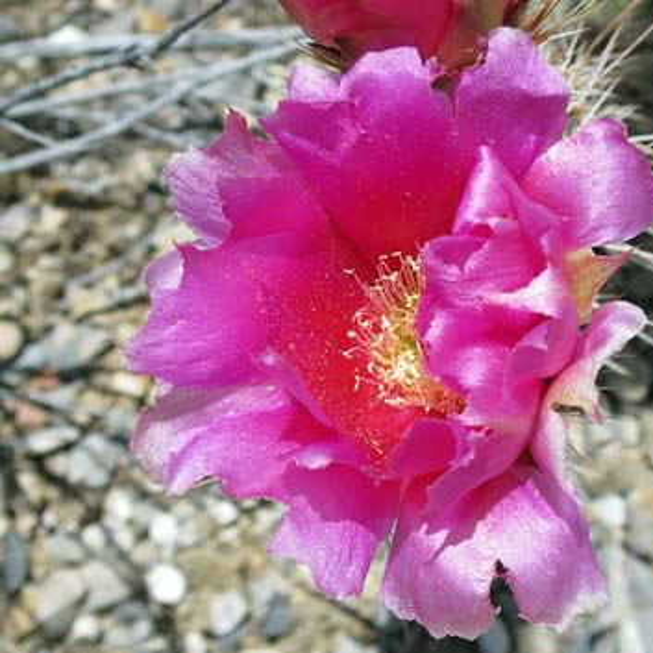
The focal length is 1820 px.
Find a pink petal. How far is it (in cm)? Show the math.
Location: (415, 137)
Opposite edges: (300, 171), (563, 89)
Size in the image = √((563 − 300)² + (171 − 89)²) = 275 px
Real size ≈ 3.3 cm
Depth = focal length × real size ÷ size in the image = 1820 × 3.3 ÷ 275 = 21.8 cm
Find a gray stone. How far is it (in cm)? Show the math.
Location: (65, 348)
Opposite edges: (15, 363), (108, 337)
Size in the image = √((108 − 15)² + (363 − 337)²) = 97 px
Real size ≈ 1.8 cm
Depth = focal length × real size ÷ size in the image = 1820 × 1.8 ÷ 97 = 33.8 cm
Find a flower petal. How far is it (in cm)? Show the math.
Location: (491, 550)
Opposite edges: (385, 578), (589, 539)
Size in the image = √((589 − 385)² + (578 − 539)²) = 208 px
Real size ≈ 2.4 cm
Depth = focal length × real size ÷ size in the image = 1820 × 2.4 ÷ 208 = 21.0 cm
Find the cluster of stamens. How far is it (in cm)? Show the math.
Location: (396, 339)
Opposite edges: (381, 258), (411, 406)
Size in the image = √((411 − 381)² + (406 − 258)²) = 151 px
Real size ≈ 2.1 cm
Depth = focal length × real size ÷ size in the image = 1820 × 2.1 ÷ 151 = 25.3 cm
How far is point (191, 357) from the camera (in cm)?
22.4
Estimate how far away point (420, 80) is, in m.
0.22
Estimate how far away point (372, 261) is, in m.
0.25
